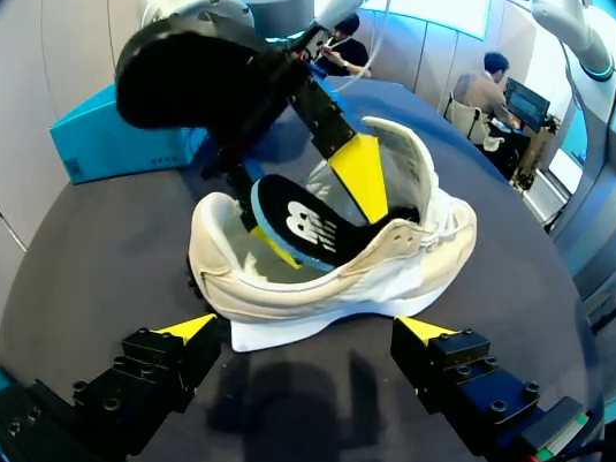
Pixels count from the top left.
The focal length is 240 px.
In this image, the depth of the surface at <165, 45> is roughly 73 mm.
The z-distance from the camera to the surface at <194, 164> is 358 mm.
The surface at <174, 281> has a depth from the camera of 219 mm.
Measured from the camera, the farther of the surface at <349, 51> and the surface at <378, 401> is the surface at <349, 51>.
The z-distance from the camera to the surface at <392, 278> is 159 mm.
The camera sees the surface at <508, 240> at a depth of 283 mm.
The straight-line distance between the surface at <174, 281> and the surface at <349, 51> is 1909 mm.
